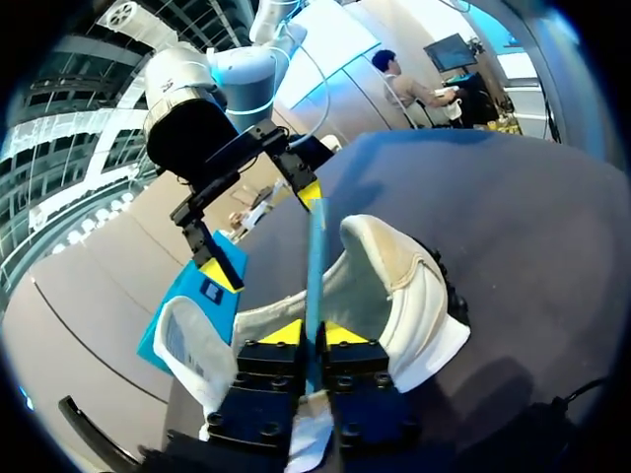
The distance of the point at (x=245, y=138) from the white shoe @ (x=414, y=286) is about 17.2 centimetres.
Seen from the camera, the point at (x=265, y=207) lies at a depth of 179.8 centimetres.
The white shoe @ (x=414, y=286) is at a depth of 9.3 centimetres.
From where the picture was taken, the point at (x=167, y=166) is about 13.1 centimetres away.
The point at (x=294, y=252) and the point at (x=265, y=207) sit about 144.6 centimetres from each other.
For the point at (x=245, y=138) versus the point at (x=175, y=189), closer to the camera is the point at (x=245, y=138).
